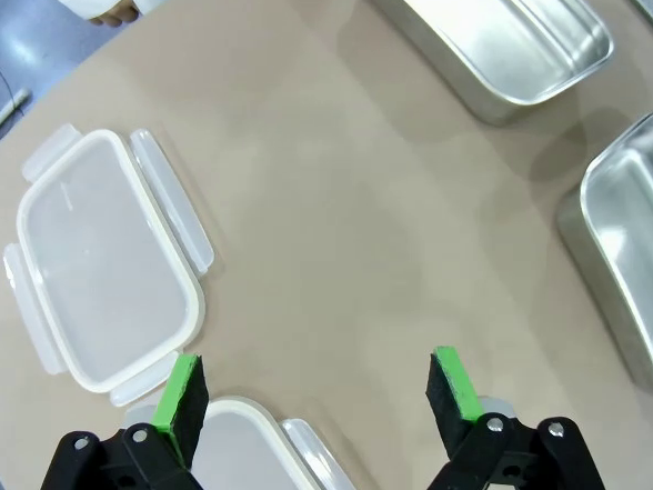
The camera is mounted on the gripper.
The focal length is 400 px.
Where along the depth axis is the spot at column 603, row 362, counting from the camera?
23.0 centimetres
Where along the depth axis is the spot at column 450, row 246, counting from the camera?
25.0 centimetres
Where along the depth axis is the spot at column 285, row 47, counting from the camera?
28.0 centimetres
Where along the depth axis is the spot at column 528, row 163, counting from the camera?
25.3 centimetres
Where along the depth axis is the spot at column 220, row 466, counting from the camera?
24.3 centimetres
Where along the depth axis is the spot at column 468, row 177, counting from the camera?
25.5 centimetres
